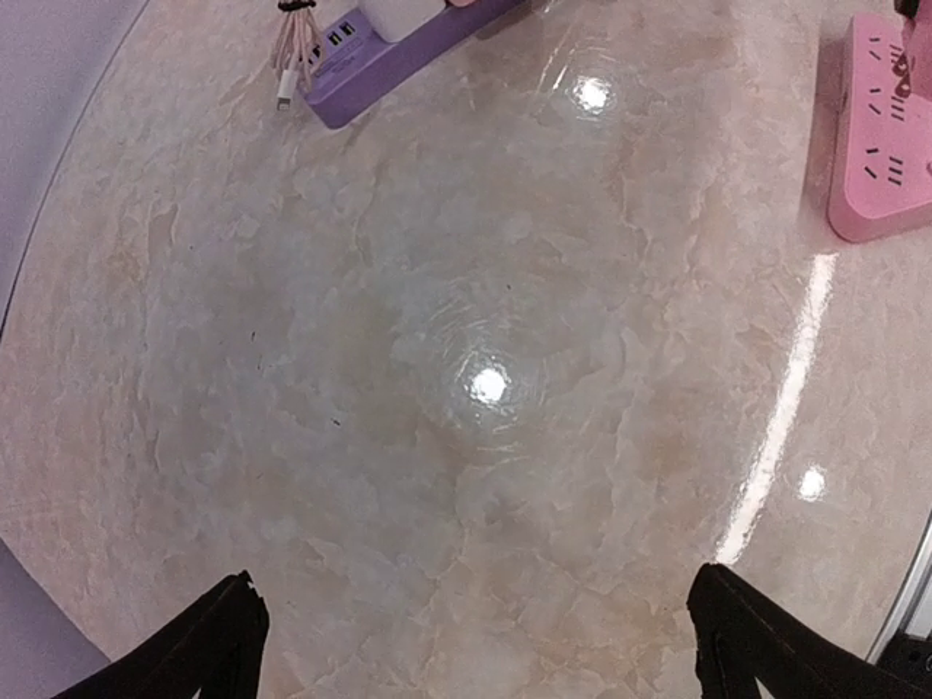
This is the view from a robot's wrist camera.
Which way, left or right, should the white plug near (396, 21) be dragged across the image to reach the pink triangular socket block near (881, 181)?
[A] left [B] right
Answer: B
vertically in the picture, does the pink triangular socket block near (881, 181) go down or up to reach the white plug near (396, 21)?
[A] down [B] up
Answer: B
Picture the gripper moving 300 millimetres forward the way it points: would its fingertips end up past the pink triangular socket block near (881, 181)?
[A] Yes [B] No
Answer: A
